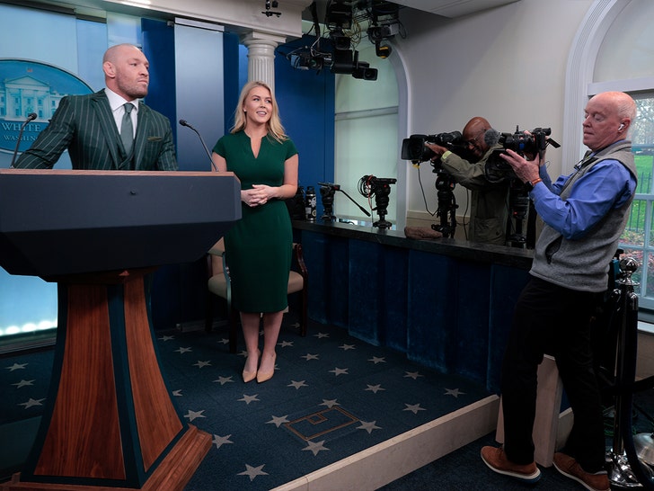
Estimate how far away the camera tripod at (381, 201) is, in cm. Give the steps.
Endpoints: (378, 177), (378, 228)
True size ≈ 37.0 cm
Size in the image = 228 − 177 = 51 px
Focal length ≈ 530 px
Distance = focal length × true size ÷ size in the image = 530 × 37.0 ÷ 51 = 384.5 cm
